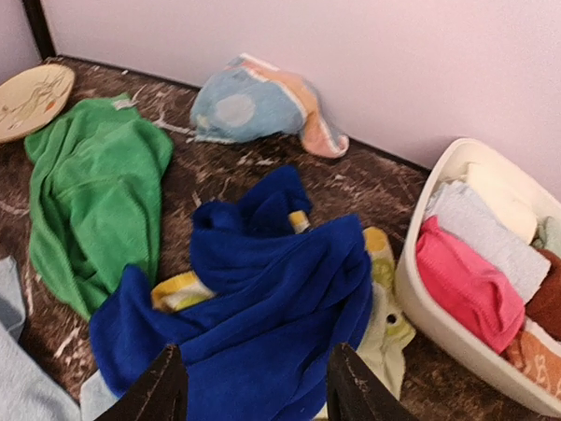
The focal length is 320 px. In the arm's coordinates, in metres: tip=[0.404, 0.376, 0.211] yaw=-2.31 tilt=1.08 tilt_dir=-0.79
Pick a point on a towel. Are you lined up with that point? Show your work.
Towel: pixel (466, 217)
Spot straight below the gripper: (237, 383)
Offset right in the picture ≈ 0.244 m
Offset up in the picture ≈ 0.145 m
Picture right, in the arm's axes = (cos(yaw), sin(yaw)) = (cos(-2.31), sin(-2.31)) = (-0.674, -0.739)
Picture up, in the arm's axes = (-sin(yaw), cos(yaw)) = (0.739, -0.674)
Move = offset right * picture right + offset up * picture up = 0.244 * (-0.674, -0.739) + 0.145 * (0.739, -0.674) = (-0.057, -0.278) m
New position = tip + move = (0.404, 0.376) + (-0.057, -0.278) = (0.347, 0.098) m
Length of the move = sqrt((-0.057)^2 + (-0.278)^2) = 0.284 m
Lined up (within 0.02 m)? 0.284 >= 0.02, so no
